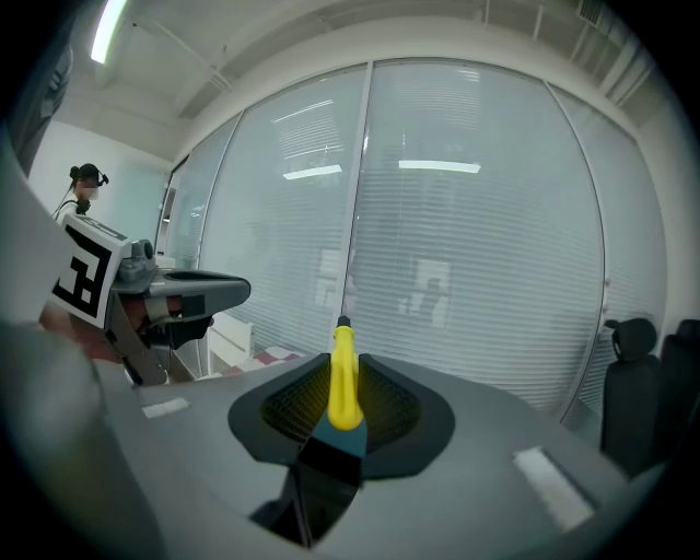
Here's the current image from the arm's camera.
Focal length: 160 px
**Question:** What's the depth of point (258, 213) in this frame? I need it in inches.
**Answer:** 27.1 inches

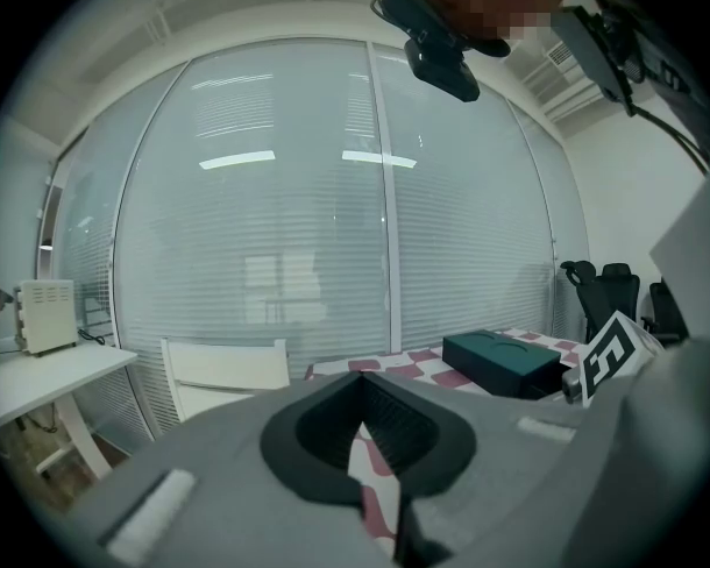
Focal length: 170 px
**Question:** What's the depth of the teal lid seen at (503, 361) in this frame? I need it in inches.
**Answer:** 9.8 inches

